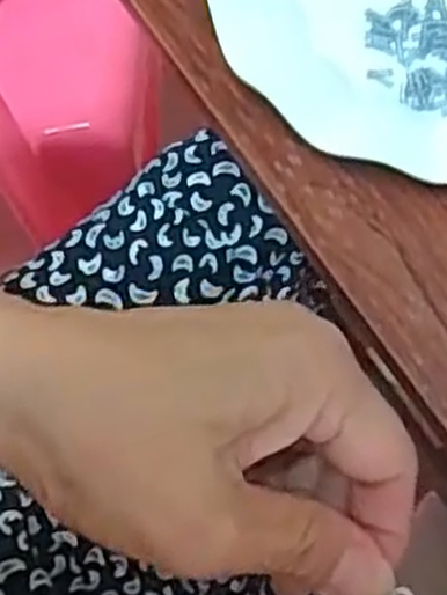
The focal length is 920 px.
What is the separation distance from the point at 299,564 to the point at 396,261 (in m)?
0.146

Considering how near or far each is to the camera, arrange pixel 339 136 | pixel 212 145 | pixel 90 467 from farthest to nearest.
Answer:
pixel 212 145 > pixel 339 136 > pixel 90 467

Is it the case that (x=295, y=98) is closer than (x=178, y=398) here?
No

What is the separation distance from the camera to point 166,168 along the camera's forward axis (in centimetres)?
47.9

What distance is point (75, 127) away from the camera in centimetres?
61.5

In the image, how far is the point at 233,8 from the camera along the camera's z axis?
37.4cm

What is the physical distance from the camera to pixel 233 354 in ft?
0.782

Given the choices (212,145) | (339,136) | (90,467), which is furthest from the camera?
(212,145)

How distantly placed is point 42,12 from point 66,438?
50.1 centimetres

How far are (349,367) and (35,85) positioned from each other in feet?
1.519

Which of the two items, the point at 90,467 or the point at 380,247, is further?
the point at 380,247

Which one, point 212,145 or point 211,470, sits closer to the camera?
point 211,470

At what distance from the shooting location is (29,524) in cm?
44.5

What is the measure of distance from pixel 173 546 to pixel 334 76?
0.705ft

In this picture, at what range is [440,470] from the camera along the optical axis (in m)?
0.790

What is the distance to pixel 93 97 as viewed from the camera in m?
0.623

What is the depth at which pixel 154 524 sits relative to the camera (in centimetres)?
22.8

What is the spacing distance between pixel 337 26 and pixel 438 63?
46 millimetres

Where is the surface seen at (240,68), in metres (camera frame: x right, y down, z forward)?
(0.006, -0.091, 0.363)

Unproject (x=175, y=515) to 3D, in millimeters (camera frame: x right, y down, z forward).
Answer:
(-11, 50, 227)

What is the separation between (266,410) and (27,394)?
0.058m

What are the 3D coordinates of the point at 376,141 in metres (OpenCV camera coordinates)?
(0.060, -0.061, 0.356)

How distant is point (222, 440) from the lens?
234 mm
